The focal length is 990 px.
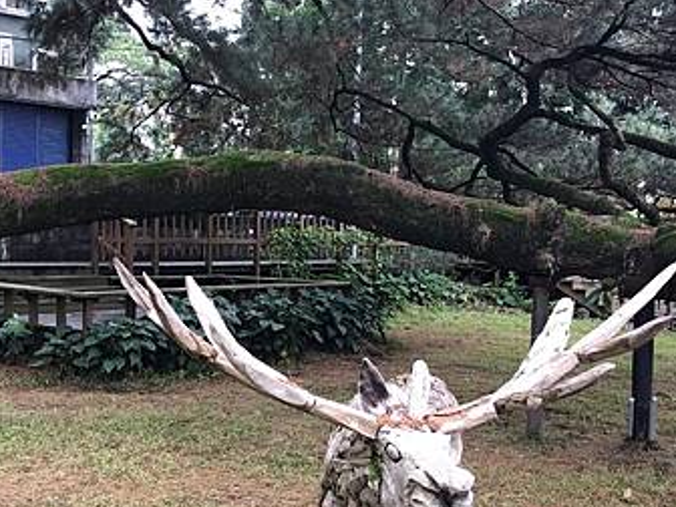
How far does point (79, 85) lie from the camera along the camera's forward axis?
17593 mm

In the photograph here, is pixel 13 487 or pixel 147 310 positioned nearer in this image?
pixel 147 310

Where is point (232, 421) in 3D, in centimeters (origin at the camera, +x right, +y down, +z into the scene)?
(-76, 121, 707)

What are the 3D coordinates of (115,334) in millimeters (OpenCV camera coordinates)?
(-1991, 730, 8776)

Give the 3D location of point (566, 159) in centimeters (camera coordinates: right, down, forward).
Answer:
(242, -99, 1065)

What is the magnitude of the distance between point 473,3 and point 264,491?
5.33m

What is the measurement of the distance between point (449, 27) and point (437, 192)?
2.79 metres

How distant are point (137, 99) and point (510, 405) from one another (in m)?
18.3

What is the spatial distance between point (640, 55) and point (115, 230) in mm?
5918

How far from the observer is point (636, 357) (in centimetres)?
666

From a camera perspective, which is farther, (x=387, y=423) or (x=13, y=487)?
(x=13, y=487)

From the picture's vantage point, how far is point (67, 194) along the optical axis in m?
6.48

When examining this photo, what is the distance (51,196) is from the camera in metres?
6.46

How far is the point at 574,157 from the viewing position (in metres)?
10.6

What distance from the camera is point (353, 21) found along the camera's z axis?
929 centimetres

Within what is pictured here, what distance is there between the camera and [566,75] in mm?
9183

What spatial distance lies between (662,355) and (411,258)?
536cm

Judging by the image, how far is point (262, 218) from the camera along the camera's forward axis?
1227 centimetres

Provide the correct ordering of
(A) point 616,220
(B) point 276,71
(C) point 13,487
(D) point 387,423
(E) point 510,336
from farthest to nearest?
1. (E) point 510,336
2. (B) point 276,71
3. (A) point 616,220
4. (C) point 13,487
5. (D) point 387,423

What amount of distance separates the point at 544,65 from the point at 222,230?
5426mm

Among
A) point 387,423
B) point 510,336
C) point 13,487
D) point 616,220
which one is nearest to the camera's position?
point 387,423

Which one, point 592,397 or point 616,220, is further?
point 592,397

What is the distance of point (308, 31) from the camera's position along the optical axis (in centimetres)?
950
